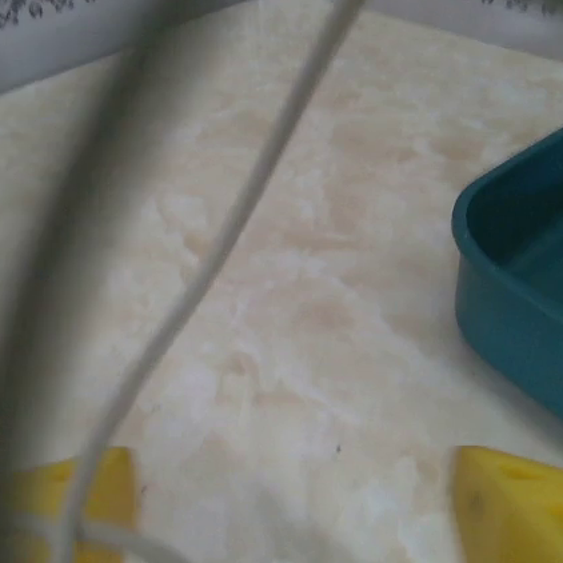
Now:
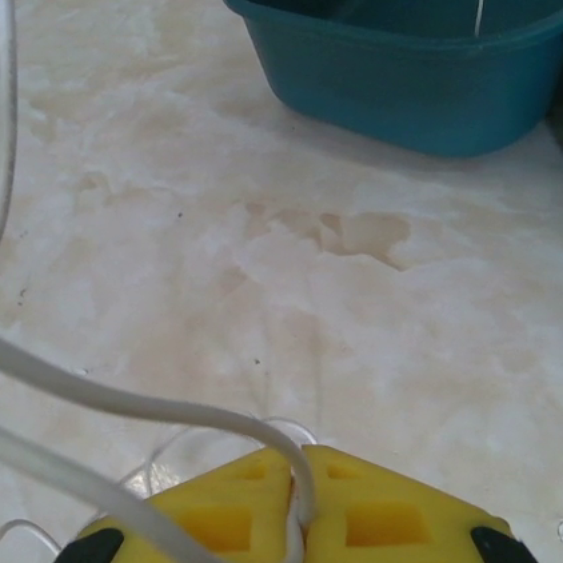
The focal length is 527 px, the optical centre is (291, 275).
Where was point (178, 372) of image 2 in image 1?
out of view
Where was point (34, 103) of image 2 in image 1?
[187, 241]
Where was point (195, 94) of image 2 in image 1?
[364, 291]
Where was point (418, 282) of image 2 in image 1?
out of view
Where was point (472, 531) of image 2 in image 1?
on the gripper
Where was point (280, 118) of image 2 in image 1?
[459, 355]
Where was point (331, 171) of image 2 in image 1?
[517, 449]
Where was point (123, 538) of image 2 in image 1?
on the gripper
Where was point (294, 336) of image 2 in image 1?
out of view
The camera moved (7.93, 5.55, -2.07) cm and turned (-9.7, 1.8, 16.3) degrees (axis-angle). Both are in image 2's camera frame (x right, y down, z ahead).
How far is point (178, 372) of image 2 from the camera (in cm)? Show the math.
Same point in image 1: out of view, so can't triangulate
Depth by eye ≈ 20.1 cm
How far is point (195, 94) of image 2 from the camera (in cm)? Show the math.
Same point in image 1: (364, 291)
Lens distortion: small
Without the rotation = (364, 291) rotated by (9.7, -1.8, -16.3) degrees = (337, 184)
Shift in x = 337 − 195 = 142 px
Pixels from centre = 337 − 291 = 46 px
Depth = (focal length × move right − pixels from centre × move ahead) / shift = (527 × 7.93 − 46 × (-2.07)) / 142 = (4179.11 − (-95.22)) / 142 = 4274.33 / 142 = 30.1 cm
